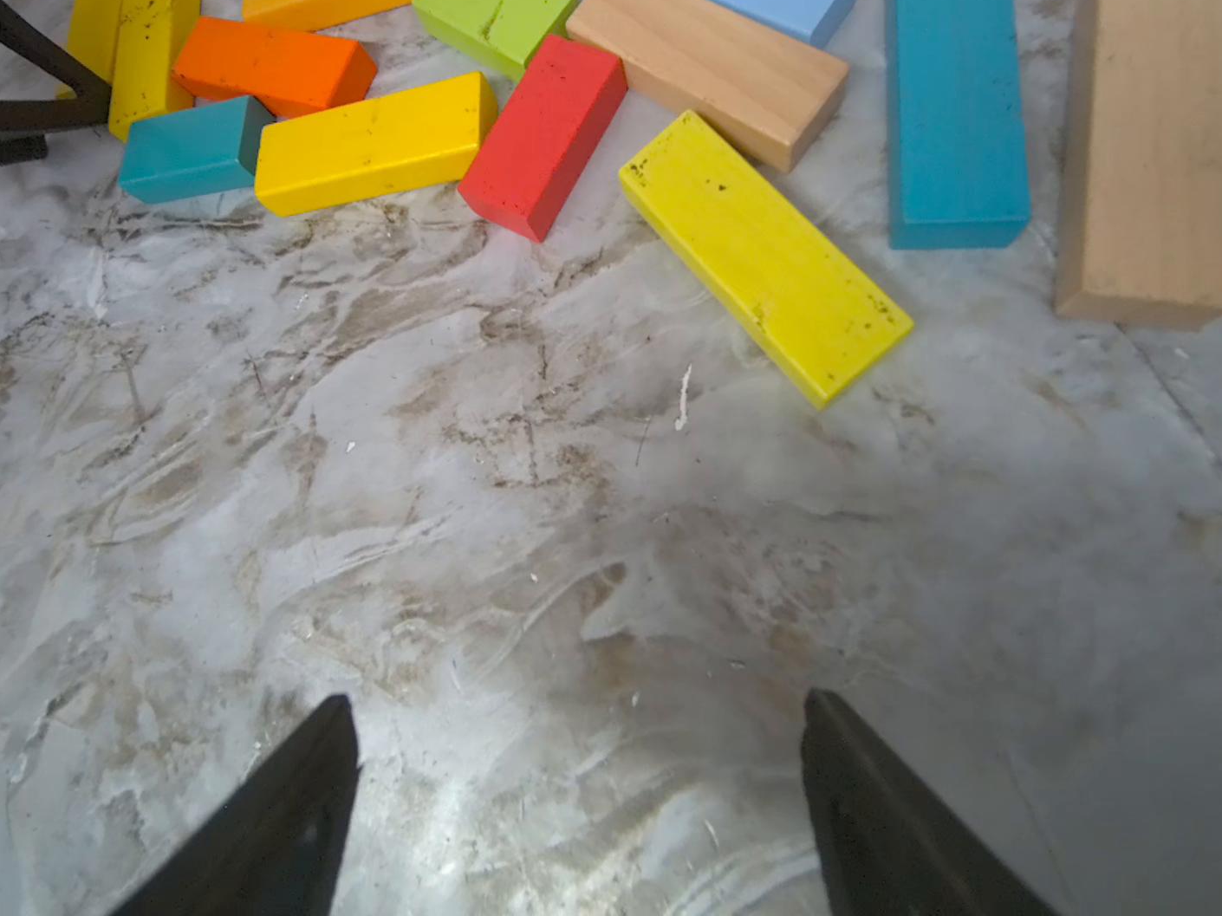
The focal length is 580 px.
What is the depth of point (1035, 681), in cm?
13.3
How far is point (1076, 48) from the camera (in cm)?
16.1
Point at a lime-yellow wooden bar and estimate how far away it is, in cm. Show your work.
Pixel: (763, 255)
Edge pixels: (656, 137), (868, 368)
Size in pixels = √((868 − 656)² + (368 − 137)²) = 314 px
Physical size ≈ 8.8 cm
Distance from the camera = focal length × physical size ÷ size in pixels = 580 × 8.8 ÷ 314 = 16.3 cm
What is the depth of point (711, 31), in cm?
18.1
